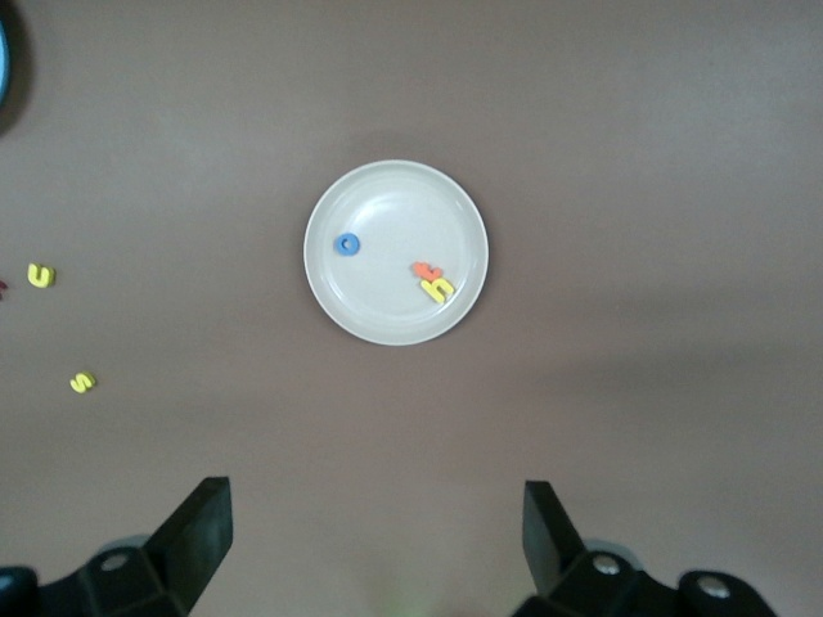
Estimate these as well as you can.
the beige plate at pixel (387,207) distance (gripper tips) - 41.7 cm
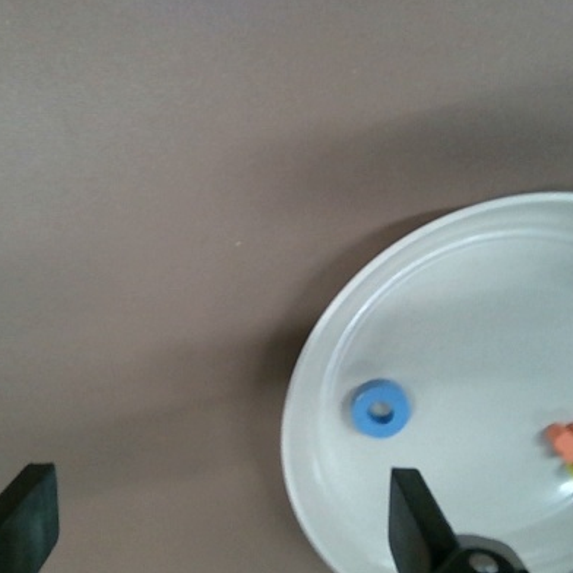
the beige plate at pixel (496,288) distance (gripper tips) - 13.7 cm
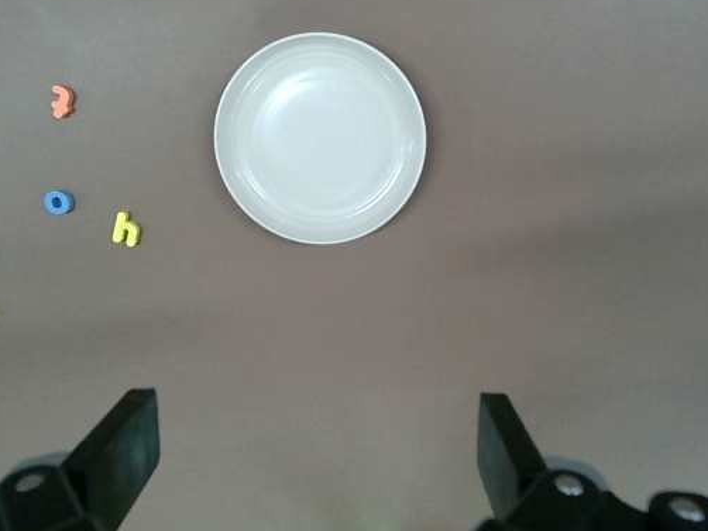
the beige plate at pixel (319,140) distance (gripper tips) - 38.6 cm
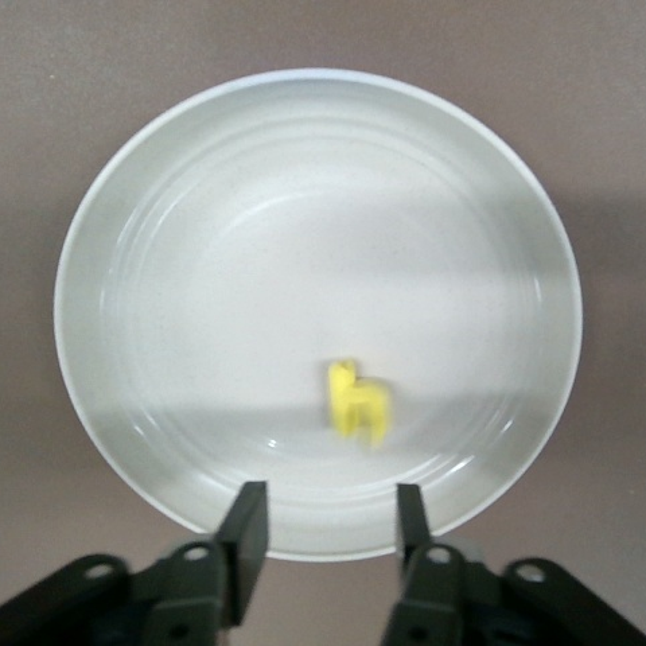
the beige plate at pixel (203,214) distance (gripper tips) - 11.7 cm
